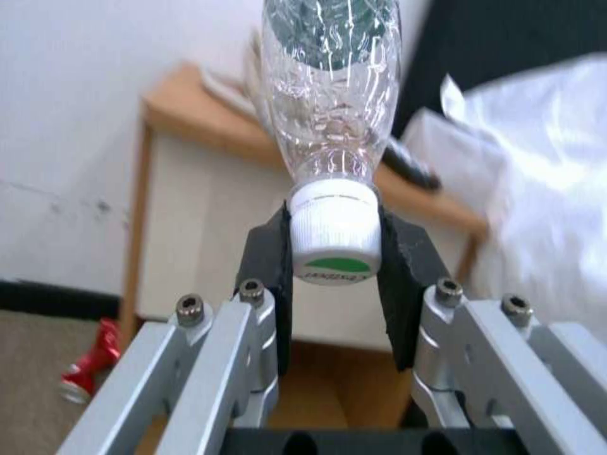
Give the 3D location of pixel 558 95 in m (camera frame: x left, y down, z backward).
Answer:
(-0.426, -0.167, -0.510)

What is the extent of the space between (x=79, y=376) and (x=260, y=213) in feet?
1.47

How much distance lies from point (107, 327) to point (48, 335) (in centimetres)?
10.8

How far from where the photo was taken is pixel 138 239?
28.5cm

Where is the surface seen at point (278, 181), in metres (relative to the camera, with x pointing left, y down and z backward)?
(0.023, -0.033, -0.293)

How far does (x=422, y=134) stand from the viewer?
0.56 meters

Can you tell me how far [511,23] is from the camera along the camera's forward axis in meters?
0.59

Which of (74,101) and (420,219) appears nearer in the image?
(420,219)

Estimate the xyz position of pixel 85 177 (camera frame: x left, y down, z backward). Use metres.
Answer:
(0.391, -0.069, -0.551)

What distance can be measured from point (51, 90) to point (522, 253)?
70.5 cm

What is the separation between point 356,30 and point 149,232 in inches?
9.38

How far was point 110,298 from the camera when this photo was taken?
0.64m

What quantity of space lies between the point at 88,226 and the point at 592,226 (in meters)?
0.77

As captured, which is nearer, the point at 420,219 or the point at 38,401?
the point at 420,219

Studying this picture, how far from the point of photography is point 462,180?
47.6 centimetres

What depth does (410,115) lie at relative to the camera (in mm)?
626

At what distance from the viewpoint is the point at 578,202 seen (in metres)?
0.36

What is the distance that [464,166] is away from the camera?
480 mm

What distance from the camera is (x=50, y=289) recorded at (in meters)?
0.60

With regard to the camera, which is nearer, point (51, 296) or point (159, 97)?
point (159, 97)

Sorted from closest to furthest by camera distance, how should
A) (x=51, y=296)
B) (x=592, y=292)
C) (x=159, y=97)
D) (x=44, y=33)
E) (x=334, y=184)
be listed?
(x=334, y=184)
(x=159, y=97)
(x=592, y=292)
(x=44, y=33)
(x=51, y=296)

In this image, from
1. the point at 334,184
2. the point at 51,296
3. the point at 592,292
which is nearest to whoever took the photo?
the point at 334,184

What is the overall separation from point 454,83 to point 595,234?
14.20 inches
